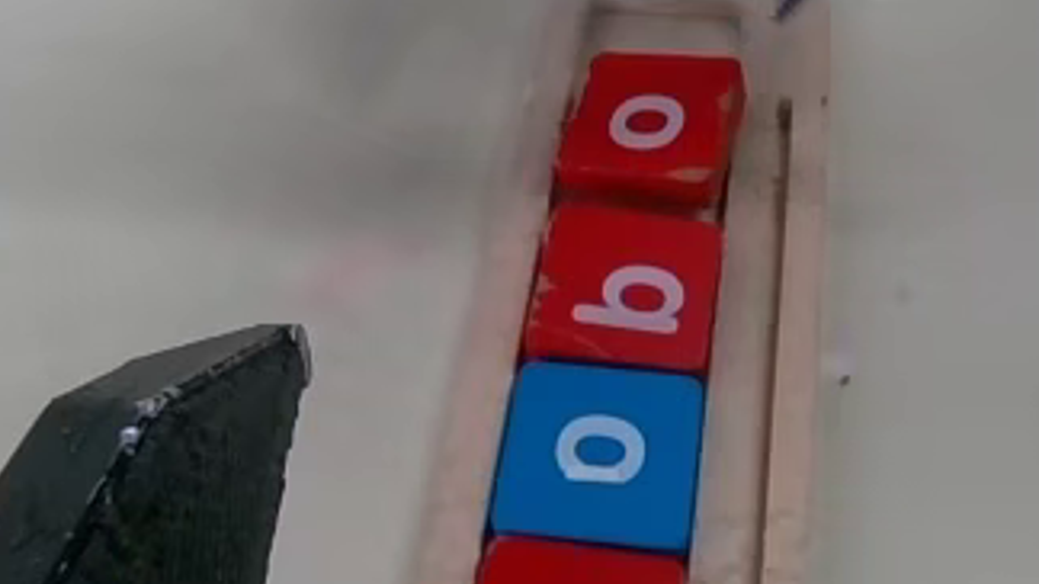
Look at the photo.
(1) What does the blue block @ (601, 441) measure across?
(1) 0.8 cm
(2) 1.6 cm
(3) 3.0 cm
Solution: 3
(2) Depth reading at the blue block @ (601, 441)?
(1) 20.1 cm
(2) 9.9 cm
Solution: 1
